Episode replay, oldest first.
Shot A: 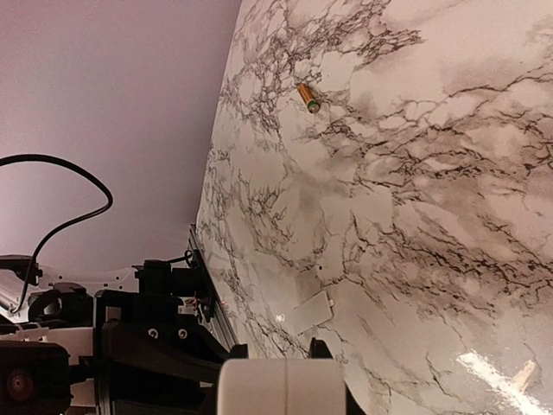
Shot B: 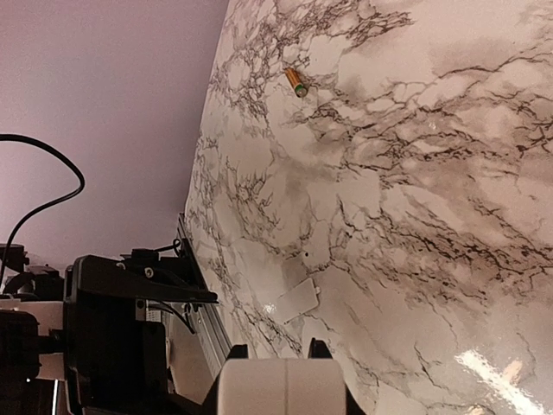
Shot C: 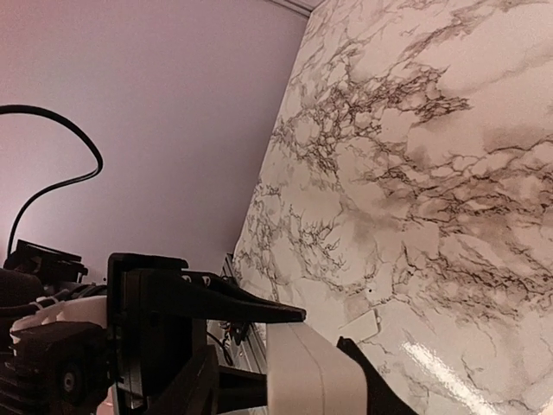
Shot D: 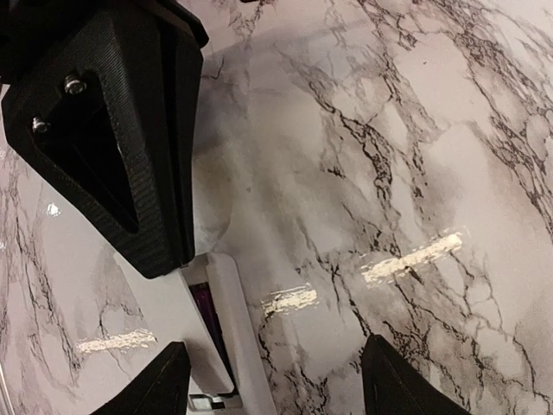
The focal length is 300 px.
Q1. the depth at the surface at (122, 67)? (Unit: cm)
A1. roughly 6.3 cm

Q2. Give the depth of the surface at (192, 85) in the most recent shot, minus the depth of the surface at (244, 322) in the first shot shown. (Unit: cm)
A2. -29.4 cm

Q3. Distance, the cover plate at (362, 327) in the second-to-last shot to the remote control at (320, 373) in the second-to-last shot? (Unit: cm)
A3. roughly 22.4 cm

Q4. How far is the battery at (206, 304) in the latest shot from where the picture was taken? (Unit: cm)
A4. roughly 10.5 cm

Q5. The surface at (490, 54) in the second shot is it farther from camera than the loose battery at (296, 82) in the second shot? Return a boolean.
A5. false

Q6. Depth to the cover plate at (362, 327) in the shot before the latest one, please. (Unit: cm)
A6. roughly 26.0 cm

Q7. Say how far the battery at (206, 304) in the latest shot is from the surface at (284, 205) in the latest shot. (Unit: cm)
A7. roughly 5.2 cm

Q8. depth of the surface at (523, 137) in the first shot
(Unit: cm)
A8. roughly 10.1 cm

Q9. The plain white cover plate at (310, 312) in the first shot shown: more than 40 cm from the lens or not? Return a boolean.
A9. false

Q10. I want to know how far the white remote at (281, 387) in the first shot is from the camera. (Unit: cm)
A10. roughly 6.4 cm

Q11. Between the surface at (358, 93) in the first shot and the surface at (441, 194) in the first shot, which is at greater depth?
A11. the surface at (358, 93) in the first shot

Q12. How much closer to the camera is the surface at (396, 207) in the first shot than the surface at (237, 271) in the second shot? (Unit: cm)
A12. 20.2 cm

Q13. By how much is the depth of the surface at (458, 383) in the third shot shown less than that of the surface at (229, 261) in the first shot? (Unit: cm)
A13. 31.7 cm

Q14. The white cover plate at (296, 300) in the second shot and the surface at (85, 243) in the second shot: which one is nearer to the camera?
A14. the white cover plate at (296, 300) in the second shot

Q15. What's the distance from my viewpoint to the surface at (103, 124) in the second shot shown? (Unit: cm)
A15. roughly 61.9 cm

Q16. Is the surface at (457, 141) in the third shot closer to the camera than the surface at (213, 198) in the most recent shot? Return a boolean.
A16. false

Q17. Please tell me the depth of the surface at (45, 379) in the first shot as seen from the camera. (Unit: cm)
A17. roughly 9.3 cm

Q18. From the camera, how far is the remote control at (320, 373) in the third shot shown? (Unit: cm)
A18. roughly 6.4 cm

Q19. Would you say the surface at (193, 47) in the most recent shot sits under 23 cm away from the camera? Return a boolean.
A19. true

